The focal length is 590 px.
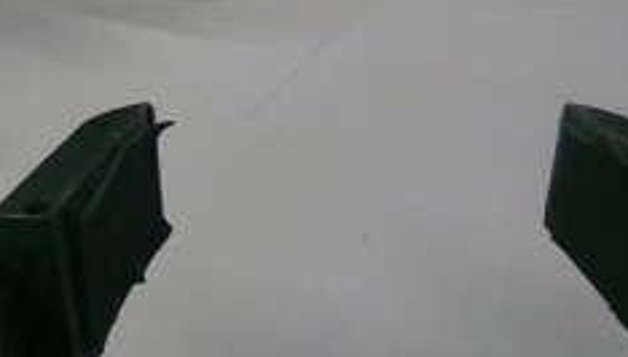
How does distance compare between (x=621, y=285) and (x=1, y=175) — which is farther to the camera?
(x=1, y=175)

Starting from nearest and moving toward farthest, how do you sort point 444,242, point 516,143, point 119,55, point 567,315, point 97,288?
point 97,288, point 567,315, point 444,242, point 516,143, point 119,55

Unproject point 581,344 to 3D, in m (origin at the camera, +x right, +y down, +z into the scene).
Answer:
(0.068, 0.042, 0.154)

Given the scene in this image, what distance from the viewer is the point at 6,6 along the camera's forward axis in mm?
384

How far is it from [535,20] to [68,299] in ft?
0.847

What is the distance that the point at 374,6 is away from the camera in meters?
0.307

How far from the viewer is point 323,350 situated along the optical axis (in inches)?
6.38

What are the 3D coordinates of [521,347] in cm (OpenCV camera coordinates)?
(5.4, 4.3, 15.5)

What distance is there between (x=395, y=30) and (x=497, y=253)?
0.472 ft

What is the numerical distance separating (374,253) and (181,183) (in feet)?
0.265

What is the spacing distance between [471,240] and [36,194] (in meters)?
0.140

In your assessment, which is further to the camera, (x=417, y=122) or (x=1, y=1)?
(x=1, y=1)

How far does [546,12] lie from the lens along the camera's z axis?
276 mm

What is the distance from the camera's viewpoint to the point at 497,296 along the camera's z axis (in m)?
0.167

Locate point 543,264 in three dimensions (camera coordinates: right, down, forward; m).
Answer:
(0.066, 0.025, 0.172)

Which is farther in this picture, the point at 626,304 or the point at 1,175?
the point at 1,175

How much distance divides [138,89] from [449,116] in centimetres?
14.7

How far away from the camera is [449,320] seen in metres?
0.164

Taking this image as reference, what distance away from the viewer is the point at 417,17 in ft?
0.958

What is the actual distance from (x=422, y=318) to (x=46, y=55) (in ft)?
0.849

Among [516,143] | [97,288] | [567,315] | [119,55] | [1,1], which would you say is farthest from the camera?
[1,1]

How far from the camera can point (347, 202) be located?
202mm

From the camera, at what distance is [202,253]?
0.194 metres
